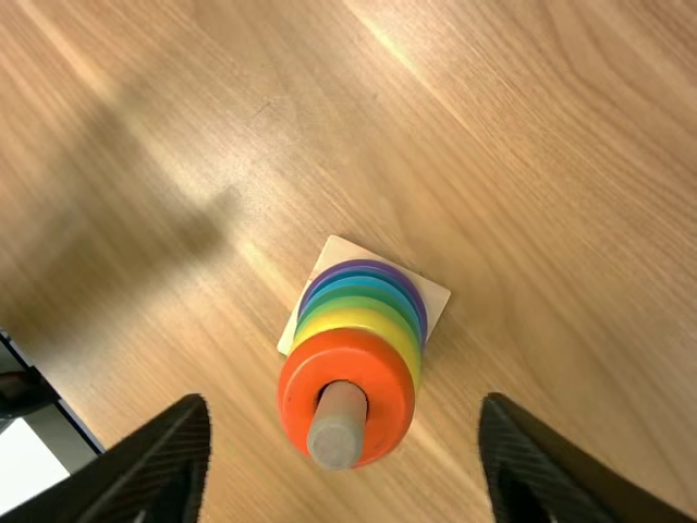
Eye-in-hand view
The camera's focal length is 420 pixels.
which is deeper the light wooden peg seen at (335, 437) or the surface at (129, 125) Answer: the surface at (129, 125)
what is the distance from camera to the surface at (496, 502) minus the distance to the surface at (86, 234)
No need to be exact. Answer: -218 millimetres
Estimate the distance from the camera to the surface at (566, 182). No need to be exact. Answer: 271 millimetres
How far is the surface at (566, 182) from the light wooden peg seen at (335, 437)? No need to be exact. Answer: 230 millimetres
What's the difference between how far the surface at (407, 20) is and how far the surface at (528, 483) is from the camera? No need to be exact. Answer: 205 millimetres
